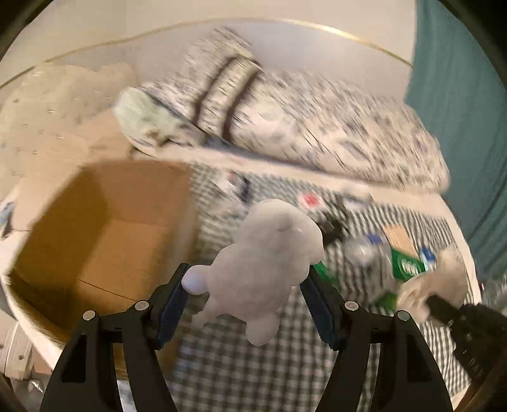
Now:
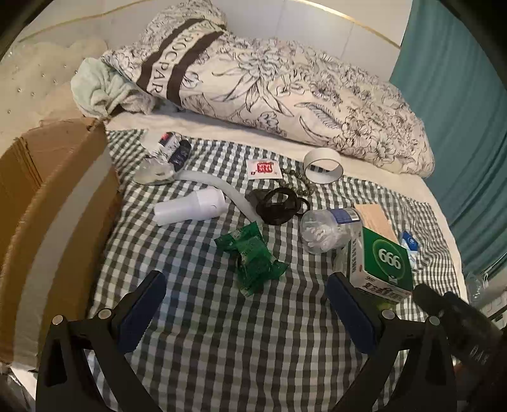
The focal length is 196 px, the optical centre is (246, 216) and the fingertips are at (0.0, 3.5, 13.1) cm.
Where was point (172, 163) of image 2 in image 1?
[240, 198]
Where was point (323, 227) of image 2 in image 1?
[363, 251]
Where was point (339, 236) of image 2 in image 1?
[373, 256]
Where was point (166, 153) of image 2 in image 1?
[234, 190]
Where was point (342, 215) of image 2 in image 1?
[375, 238]
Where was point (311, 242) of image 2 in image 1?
[353, 261]
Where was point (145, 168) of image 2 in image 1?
[218, 202]
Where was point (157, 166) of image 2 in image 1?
[228, 201]
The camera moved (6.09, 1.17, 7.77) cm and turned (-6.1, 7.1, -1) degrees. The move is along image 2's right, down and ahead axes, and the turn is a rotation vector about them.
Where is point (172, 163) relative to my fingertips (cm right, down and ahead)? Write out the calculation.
Same point in image 1: (240, 198)
Lens distortion: too large to triangulate
Depth ≈ 29.0 cm
Right of the camera ≈ -11.8 cm
Down from the camera ≈ -8.7 cm
From the fingertips = (right, down, depth) - fingertips = (-11.8, -8.7, 29.0) - (0.0, 3.5, 13.1) = (-11.8, -12.2, 15.9) cm
Between the fingers? no
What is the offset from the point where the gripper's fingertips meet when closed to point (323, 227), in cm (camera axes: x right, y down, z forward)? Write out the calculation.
Same point in image 1: (363, 251)
Lens distortion: too large to triangulate
Depth ≈ 24.7 cm
Right of the camera ≈ 10.3 cm
Down from the camera ≈ 1.4 cm
From the fingertips = (right, down, depth) - fingertips = (10.3, 1.4, 24.7) - (0.0, 3.5, 13.1) = (10.3, -2.1, 11.6) cm
Between the fingers? no
